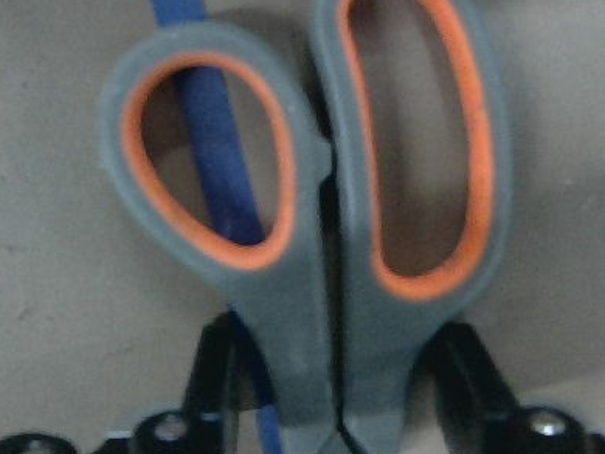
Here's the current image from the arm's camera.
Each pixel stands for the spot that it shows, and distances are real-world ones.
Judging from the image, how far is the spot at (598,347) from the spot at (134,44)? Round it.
12 centimetres.
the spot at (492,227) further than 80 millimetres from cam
Yes.
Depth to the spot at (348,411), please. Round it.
14 centimetres.
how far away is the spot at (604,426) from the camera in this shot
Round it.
16 centimetres.
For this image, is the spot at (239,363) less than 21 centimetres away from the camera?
Yes.
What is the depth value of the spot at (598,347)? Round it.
16 centimetres.
